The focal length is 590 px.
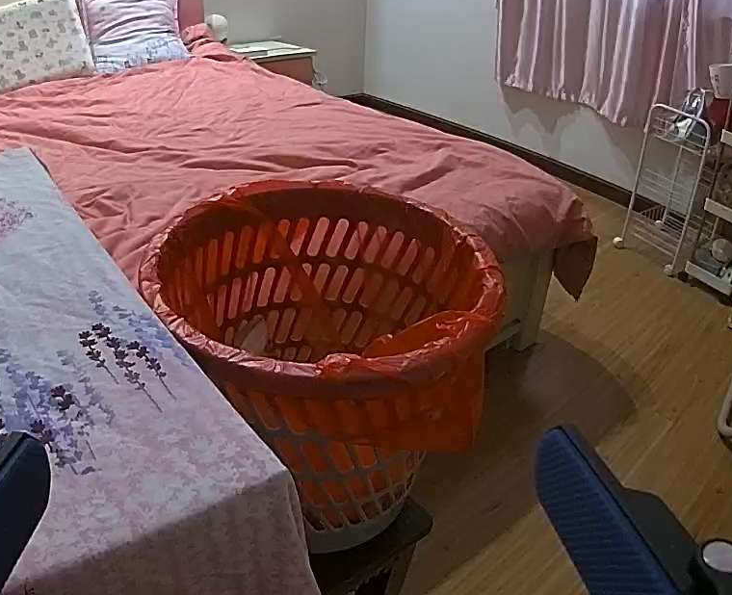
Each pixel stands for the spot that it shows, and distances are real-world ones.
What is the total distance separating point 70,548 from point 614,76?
8.279ft

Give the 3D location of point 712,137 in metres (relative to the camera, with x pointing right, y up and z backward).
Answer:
(1.170, 0.509, -1.695)

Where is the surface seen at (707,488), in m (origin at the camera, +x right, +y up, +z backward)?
(0.775, -0.431, -1.132)

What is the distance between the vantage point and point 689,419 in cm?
132.8

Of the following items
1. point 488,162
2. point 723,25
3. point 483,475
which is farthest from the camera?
point 723,25

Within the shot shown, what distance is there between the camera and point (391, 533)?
55.1 cm

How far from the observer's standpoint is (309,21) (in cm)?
296.5

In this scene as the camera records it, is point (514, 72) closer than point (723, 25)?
No

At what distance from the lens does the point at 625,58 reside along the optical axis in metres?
2.11

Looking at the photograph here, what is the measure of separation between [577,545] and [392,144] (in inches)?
55.23

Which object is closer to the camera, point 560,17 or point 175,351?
point 175,351

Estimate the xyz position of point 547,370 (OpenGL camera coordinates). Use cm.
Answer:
(46.6, -18.7, -147.2)

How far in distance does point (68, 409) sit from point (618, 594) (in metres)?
0.28

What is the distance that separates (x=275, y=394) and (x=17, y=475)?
10.15 inches

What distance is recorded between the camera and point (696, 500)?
3.636 ft

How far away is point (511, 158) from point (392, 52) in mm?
2061

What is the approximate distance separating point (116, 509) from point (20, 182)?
431mm

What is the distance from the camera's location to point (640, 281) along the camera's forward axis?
1875 mm

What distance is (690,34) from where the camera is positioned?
1.85 metres

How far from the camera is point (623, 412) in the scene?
53.09 inches

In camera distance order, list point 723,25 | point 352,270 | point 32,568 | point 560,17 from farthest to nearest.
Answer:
point 560,17
point 723,25
point 352,270
point 32,568

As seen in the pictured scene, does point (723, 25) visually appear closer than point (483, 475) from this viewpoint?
No

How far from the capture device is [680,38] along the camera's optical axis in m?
1.92
